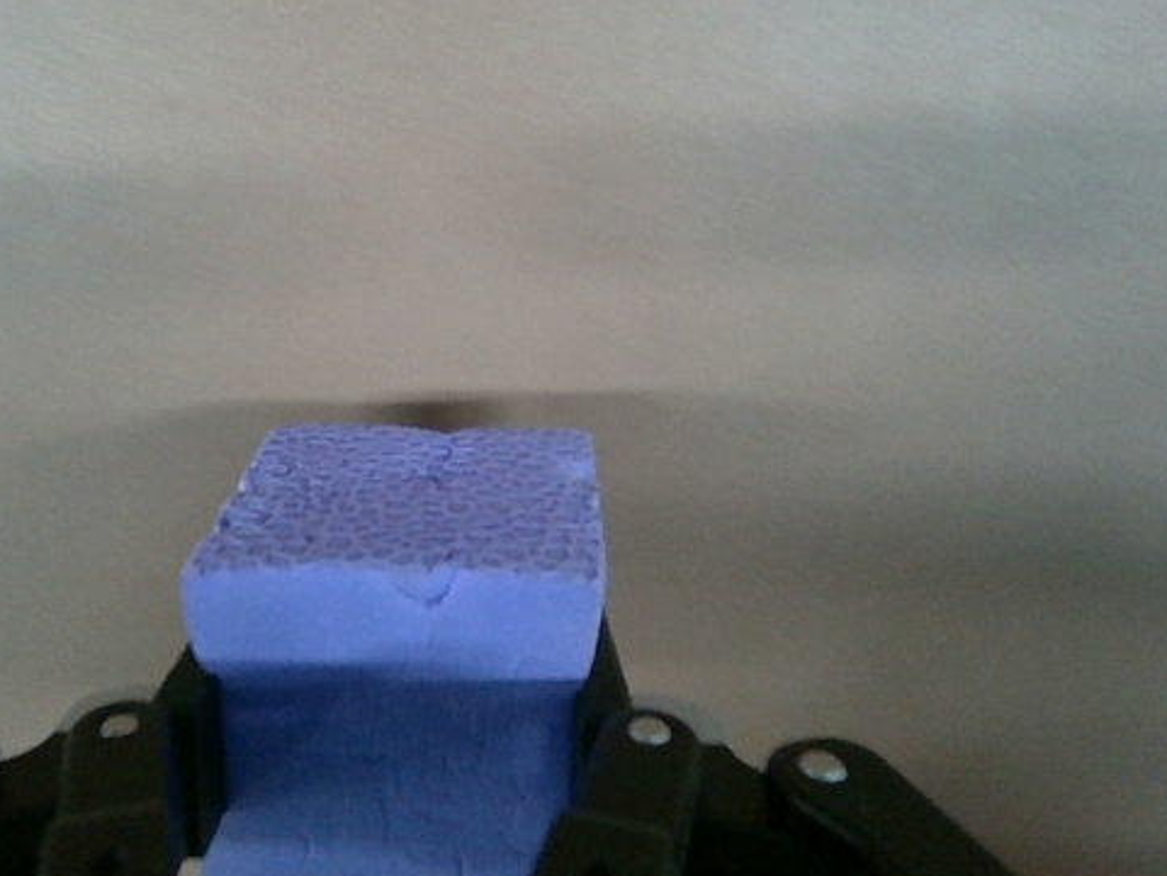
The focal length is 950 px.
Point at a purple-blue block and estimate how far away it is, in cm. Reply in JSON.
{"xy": [397, 582], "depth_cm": 11.9}
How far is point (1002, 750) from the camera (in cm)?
23.0
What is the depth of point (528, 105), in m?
0.198
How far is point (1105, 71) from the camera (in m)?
0.199
